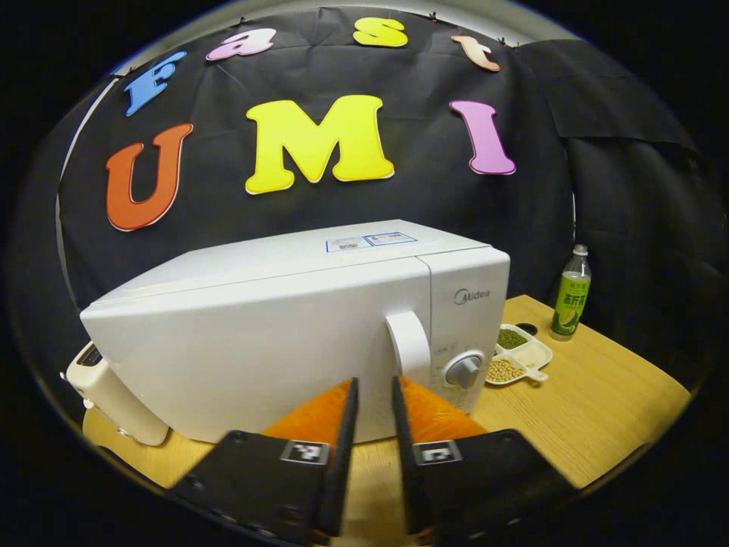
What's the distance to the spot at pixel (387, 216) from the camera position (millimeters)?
538 millimeters.
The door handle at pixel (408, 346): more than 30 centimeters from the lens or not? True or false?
False.
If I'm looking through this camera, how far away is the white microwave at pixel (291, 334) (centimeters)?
14.0 centimeters.
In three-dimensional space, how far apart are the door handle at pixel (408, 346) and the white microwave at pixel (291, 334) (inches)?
2.8 inches.
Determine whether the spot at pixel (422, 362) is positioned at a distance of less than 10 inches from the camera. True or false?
True.
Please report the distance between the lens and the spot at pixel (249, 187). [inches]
17.9 inches.
